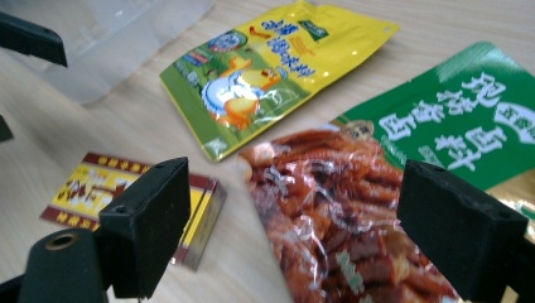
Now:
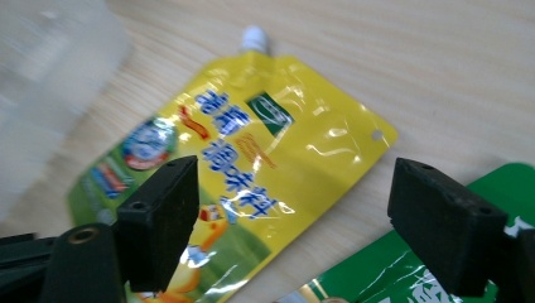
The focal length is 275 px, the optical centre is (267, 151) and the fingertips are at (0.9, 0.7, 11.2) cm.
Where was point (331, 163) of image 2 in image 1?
[354, 48]
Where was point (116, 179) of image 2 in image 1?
[202, 58]
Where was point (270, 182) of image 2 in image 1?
[311, 62]
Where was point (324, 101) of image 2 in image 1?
[350, 23]
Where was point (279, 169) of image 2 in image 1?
[317, 56]
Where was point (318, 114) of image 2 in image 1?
[346, 29]
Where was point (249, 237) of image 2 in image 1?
[295, 86]
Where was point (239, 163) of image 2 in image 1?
[290, 50]
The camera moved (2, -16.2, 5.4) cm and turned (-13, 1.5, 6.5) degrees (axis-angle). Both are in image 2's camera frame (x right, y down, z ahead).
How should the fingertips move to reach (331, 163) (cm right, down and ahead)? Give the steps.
In image 1: (354, 48)
Lens distortion: small
Without the rotation = (354, 48) rotated by (13, -1.5, -6.5) degrees = (339, -40)
Shift in y = -40 - 163 = -203 px
Pixels from centre = -40 - 151 = -191 px
Depth = (focal length * move down - pixels from centre * move ahead) / shift = (275 * (-16.2) - (-191) * 5.4) / (-203) = (-4455 - (-1031.4)) / (-203) = -3423.6 / (-203) = 16.9 cm
Right of the camera = (x - centre x) * depth / focal length = (331 - 267) * 16.9 / 275 = 3.9 cm
Down from the camera = (y - centre y) * depth / focal length = (163 - 151) * 16.9 / 275 = 0.7 cm
From the fingertips = (right, down, depth) - fingertips = (3.9, 0.7, 16.9) - (0.9, 0.7, 11.2) = (3.0, 0.0, 5.7) cm
Would the fingertips close on that exact spot? no
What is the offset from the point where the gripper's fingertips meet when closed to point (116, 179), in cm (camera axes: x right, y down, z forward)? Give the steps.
In image 1: (202, 58)
Lens distortion: small
Without the rotation = (202, 58) rotated by (13, -1.5, -6.5) degrees = (172, -10)
Shift in y = -10 - 179 = -189 px
Pixels from centre = -10 - 151 = -161 px
Depth = (focal length * move down - pixels from centre * move ahead) / shift = (275 * (-16.2) - (-161) * 5.4) / (-189) = (-4455 - (-869.4)) / (-189) = -3585.6 / (-189) = 19.0 cm
Right of the camera = (x - centre x) * depth / focal length = (116 - 267) * 19.0 / 275 = -10.4 cm
Down from the camera = (y - centre y) * depth / focal length = (179 - 151) * 19.0 / 275 = 1.9 cm
From the fingertips = (right, down, depth) - fingertips = (-10.4, 1.9, 19.0) - (0.9, 0.7, 11.2) = (-11.3, 1.2, 7.8) cm
Would the fingertips close on that exact spot? no
